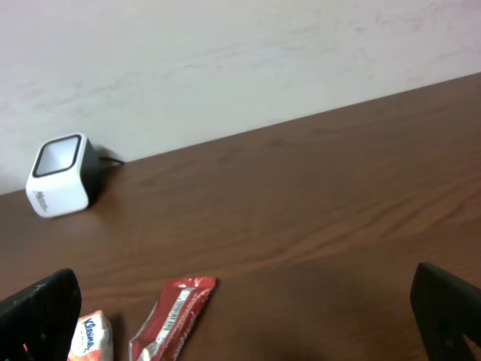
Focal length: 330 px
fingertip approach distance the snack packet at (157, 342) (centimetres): 9.7
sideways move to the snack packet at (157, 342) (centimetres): left by 6.2
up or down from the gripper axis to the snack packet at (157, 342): down
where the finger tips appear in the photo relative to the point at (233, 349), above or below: above
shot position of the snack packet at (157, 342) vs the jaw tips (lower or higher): lower
